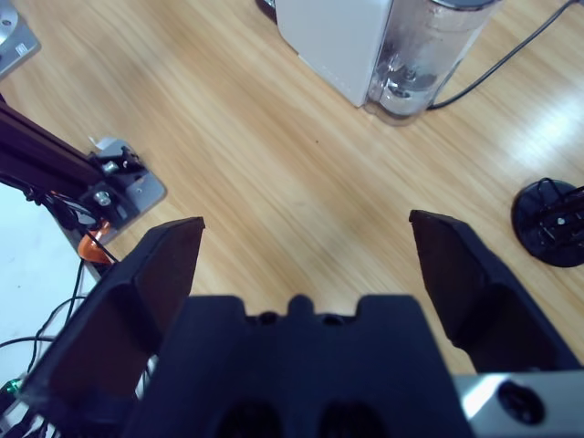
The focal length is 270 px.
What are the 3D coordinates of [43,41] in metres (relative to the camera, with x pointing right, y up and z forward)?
(-0.427, 0.318, 0.427)

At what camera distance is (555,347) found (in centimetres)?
5.6

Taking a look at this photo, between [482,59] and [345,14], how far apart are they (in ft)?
0.802

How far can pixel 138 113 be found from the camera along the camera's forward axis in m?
0.387

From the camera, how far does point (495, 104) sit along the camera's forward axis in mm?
371

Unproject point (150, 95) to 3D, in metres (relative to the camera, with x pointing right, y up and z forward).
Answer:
(-0.218, 0.199, 0.393)

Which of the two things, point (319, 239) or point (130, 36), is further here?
point (130, 36)

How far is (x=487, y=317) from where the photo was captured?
0.250 feet

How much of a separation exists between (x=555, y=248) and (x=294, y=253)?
311 mm

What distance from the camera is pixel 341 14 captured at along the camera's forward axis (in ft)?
0.923

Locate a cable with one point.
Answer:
[511,55]

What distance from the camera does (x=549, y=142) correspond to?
0.355 m

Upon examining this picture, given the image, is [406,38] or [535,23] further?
[535,23]

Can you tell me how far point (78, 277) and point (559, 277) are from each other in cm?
59.0

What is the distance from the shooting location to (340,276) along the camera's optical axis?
0.326 meters

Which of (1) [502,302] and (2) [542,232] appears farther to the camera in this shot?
(2) [542,232]

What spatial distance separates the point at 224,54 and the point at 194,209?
24.4cm

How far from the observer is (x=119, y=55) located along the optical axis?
412 mm
